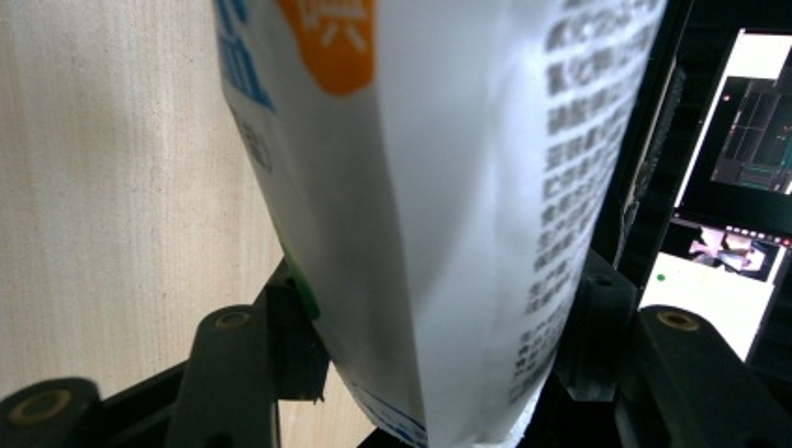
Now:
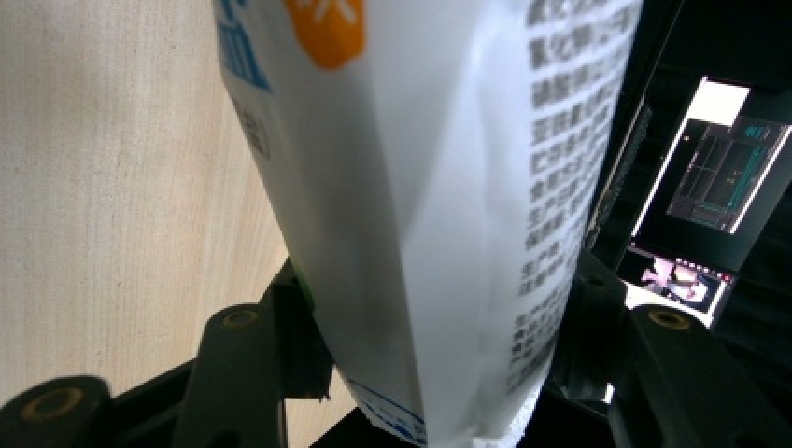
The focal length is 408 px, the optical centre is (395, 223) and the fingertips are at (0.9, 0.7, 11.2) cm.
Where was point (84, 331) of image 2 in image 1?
[137, 342]
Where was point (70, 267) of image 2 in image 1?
[118, 283]
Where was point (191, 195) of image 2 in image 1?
[222, 203]
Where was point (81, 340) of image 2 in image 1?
[135, 351]
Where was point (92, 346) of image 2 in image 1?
[146, 356]
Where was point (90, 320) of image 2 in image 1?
[141, 331]
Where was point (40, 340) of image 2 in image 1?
[98, 353]
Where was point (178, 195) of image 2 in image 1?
[210, 205]
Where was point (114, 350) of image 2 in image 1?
[166, 358]
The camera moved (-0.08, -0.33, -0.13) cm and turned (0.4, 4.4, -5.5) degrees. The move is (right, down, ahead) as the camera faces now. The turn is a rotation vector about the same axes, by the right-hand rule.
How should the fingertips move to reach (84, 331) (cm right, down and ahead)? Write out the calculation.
Same point in image 1: (137, 342)
Lens distortion: small
Without the rotation = (137, 342) rotated by (-0.4, -4.4, 5.5) degrees = (79, 323)
Shift in y = 323 - 331 = -8 px, too small to triangulate
Depth ~ 17.2 cm
Right of the camera ~ -13.3 cm
Down from the camera ~ 4.6 cm
Offset = (right, down, depth) - fingertips = (-13.3, 4.6, 17.2) - (0.9, 0.7, 11.2) = (-14.2, 3.9, 6.0) cm
Between the fingers? no
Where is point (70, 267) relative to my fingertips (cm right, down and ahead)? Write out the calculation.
Same point in image 1: (118, 283)
Lens distortion: small
Without the rotation = (118, 283) rotated by (-0.4, -4.4, 5.5) degrees = (64, 260)
Shift in y = 260 - 267 = -7 px, too small to triangulate
Depth ~ 15.9 cm
Right of the camera ~ -12.8 cm
Down from the camera ~ 1.8 cm
Offset = (right, down, depth) - fingertips = (-12.8, 1.8, 15.9) - (0.9, 0.7, 11.2) = (-13.7, 1.1, 4.7) cm
Between the fingers? no
